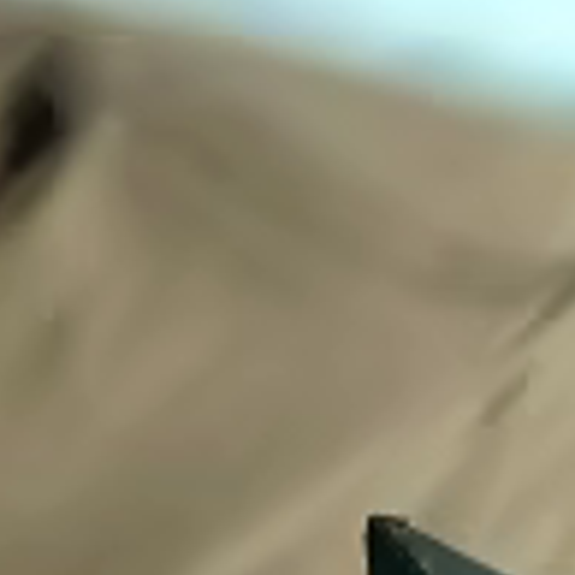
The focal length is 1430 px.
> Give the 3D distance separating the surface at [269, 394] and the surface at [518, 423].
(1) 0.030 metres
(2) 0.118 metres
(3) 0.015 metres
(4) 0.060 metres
(2) 0.118 metres
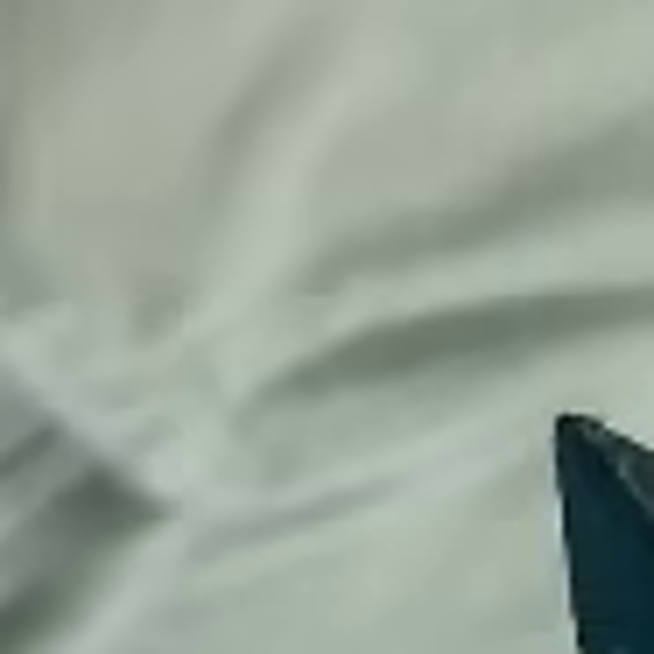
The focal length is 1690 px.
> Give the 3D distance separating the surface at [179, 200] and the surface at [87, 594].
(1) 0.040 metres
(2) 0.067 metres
(2) 0.067 metres
